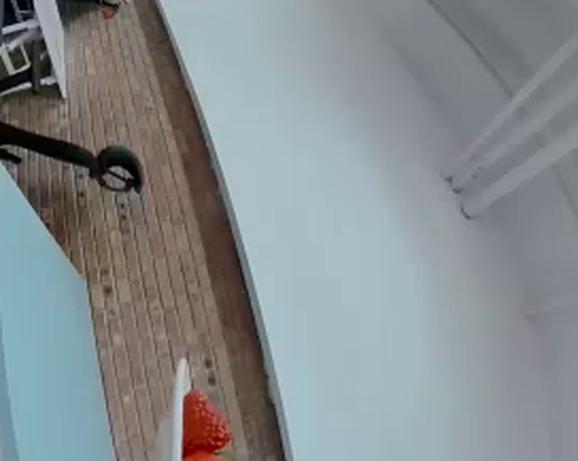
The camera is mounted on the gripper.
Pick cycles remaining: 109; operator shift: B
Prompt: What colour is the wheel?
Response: Black

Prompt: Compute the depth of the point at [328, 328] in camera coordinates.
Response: approximately 1.24 m

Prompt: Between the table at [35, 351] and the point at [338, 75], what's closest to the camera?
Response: the table at [35, 351]

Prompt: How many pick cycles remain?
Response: There are 109 pick cycles remaining.

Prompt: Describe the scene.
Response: A tilted view looks down past a large, smooth white surface onto a brown floor with a pattern of narrow strips. A black wheel on a dark arm sits on the left above a pale blue surface, and a bumpy red object that looks like a strawberry is at the bottom edge. Several white bars stick out at the upper right.

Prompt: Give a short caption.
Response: Strawberry-like object beside a white surface

